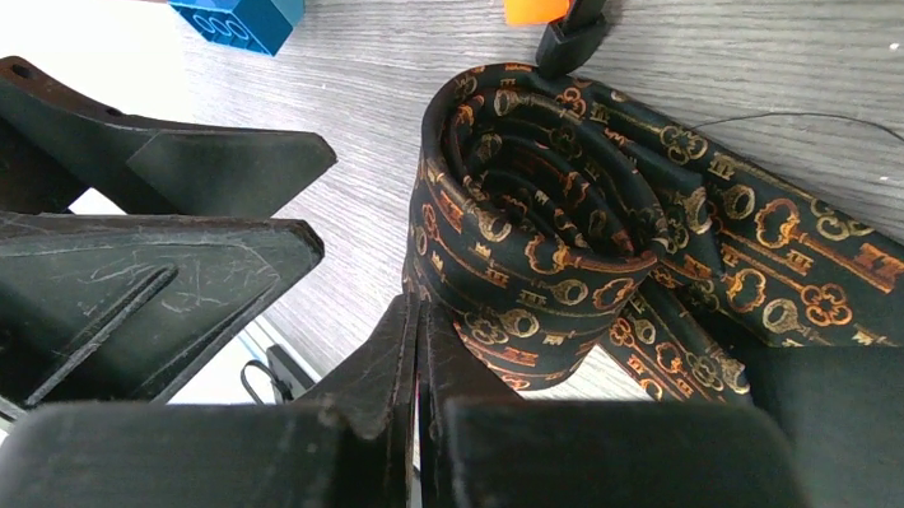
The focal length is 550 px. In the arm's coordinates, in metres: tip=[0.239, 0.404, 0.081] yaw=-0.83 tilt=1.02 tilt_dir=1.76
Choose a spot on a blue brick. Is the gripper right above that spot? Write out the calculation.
Blue brick: at (224, 7)
Going straight down, the gripper lands at: (570, 255)
Error right in the picture: about -0.180 m
Error up in the picture: about 0.074 m
Picture right, in the arm's axes = (cos(yaw), sin(yaw)) = (cos(-0.83), sin(-0.83)) = (0.675, -0.738)
Picture up, in the arm's axes = (-sin(yaw), cos(yaw)) = (0.738, 0.675)
Move = error right * picture right + error up * picture up = -0.180 * (0.675, -0.738) + 0.074 * (0.738, 0.675) = (-0.067, 0.183) m
New position = tip + move = (0.239, 0.404) + (-0.067, 0.183) = (0.172, 0.587) m
Distance to move = sqrt((-0.067)^2 + 0.183^2) = 0.195 m
Lined up (within 0.02 m)? 0.195 >= 0.02, so no
